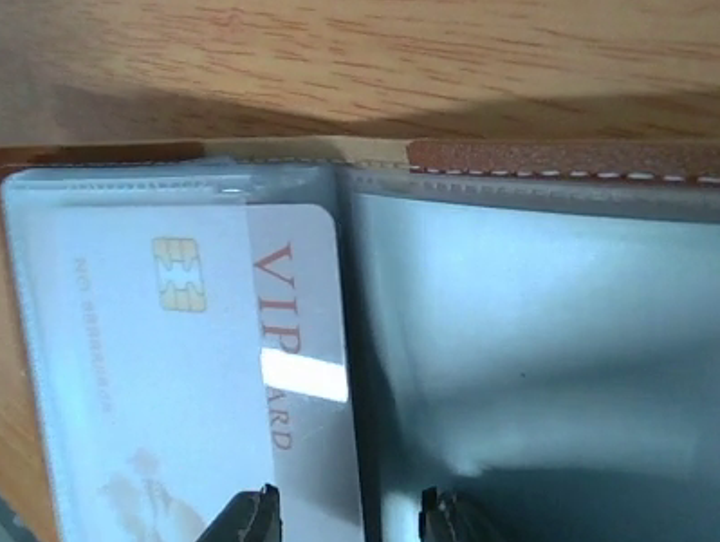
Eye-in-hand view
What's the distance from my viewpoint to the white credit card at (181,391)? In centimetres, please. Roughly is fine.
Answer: ~11 cm
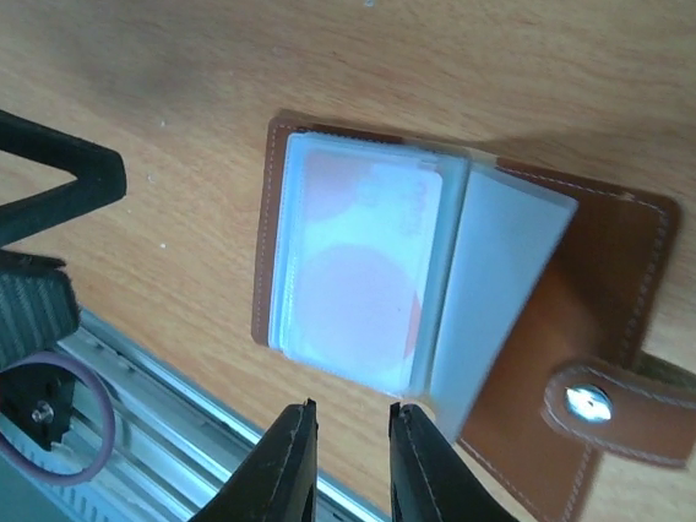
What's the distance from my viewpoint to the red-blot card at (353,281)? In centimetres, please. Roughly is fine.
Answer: ~19 cm
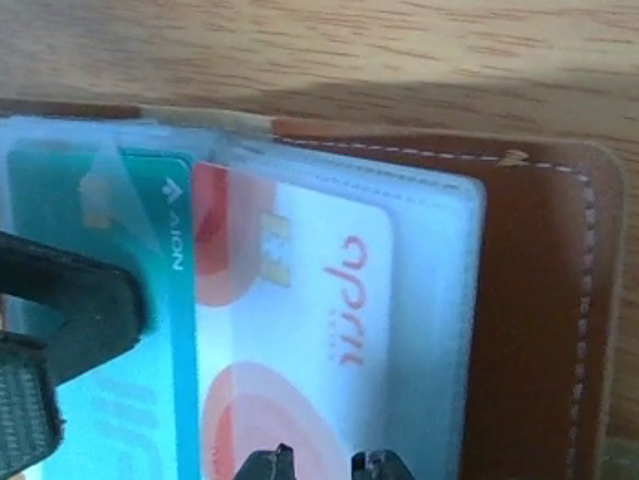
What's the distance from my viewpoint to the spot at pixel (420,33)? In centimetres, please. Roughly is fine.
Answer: ~11 cm
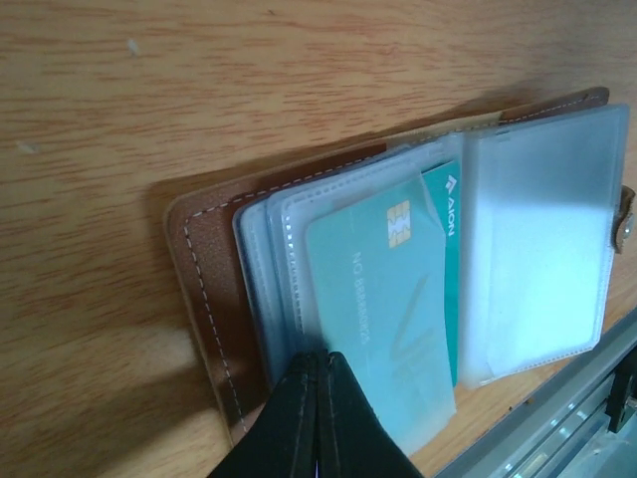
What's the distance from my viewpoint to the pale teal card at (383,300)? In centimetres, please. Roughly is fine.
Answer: ~10 cm
